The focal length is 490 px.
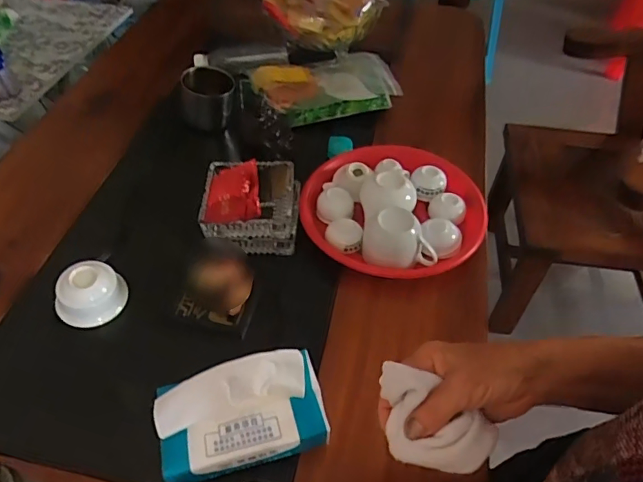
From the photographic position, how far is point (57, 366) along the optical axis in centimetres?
61.5

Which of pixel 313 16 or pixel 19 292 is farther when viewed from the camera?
pixel 313 16

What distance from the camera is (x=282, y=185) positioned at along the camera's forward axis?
0.694 metres

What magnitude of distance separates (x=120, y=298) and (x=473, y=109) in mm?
996

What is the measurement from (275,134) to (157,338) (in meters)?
0.367

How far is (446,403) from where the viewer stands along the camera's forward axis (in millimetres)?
346

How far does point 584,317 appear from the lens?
4.504 ft

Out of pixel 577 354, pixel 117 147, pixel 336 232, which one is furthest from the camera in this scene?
pixel 117 147

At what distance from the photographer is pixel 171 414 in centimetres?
46.2

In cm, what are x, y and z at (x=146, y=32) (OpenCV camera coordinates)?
(-35.6, -42.5, 100.3)

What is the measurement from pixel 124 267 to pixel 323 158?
0.359m

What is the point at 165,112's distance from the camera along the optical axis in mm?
823

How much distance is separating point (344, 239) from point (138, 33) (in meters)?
0.672

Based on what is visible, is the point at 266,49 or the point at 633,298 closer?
the point at 266,49

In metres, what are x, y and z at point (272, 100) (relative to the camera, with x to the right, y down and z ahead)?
(-0.086, -0.246, 0.867)

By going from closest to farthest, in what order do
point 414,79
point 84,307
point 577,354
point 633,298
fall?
point 577,354 < point 84,307 < point 414,79 < point 633,298

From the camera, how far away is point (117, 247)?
0.688m

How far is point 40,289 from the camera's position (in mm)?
630

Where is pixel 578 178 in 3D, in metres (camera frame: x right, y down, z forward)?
(0.703, -0.172, 1.363)

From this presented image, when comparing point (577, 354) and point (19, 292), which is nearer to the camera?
point (577, 354)

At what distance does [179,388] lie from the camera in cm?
46.6

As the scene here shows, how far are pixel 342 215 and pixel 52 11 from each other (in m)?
1.257

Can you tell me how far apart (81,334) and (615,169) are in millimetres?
1376
